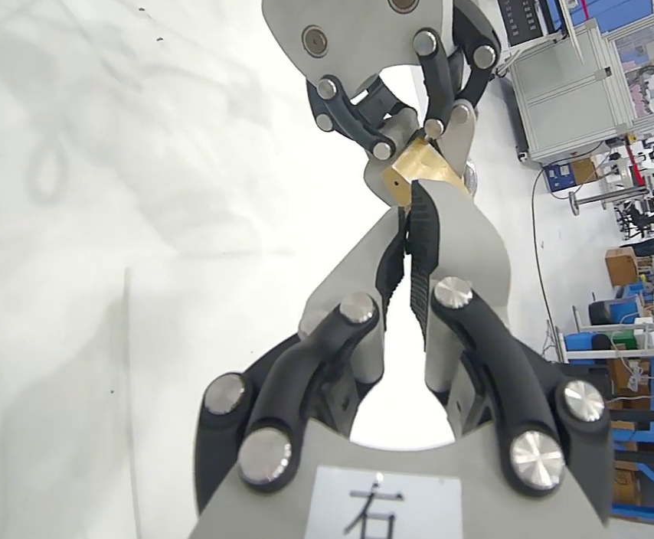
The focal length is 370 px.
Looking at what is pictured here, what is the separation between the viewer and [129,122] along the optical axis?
24.8 cm

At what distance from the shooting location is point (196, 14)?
27.9cm

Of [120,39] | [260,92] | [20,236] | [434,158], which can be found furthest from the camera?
[260,92]

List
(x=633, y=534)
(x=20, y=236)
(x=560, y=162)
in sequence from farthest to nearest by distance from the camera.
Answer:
1. (x=560, y=162)
2. (x=633, y=534)
3. (x=20, y=236)

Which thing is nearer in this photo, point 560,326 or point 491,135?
point 491,135

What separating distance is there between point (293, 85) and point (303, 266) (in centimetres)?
17.6

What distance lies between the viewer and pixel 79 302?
0.229 meters

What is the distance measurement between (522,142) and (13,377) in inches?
141.04

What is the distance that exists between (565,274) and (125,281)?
3.920 meters

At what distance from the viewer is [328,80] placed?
0.131 metres

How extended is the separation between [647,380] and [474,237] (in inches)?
133.17

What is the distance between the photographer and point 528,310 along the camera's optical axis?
2.505m

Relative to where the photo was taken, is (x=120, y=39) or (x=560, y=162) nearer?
(x=120, y=39)

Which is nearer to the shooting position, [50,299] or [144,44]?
[50,299]

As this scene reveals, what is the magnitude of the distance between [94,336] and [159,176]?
107 millimetres

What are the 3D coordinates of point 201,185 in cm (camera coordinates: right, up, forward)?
(-9.1, 6.2, 27.7)

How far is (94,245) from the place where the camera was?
0.235 metres

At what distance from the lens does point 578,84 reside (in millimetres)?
2372

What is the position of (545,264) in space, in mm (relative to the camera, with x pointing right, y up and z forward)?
(1892, 23, 2903)

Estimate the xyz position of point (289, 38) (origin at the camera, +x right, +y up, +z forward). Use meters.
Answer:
(-0.015, 0.088, 0.129)

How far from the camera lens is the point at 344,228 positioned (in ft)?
1.191

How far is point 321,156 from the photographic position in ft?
1.156

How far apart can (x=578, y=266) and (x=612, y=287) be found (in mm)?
1803
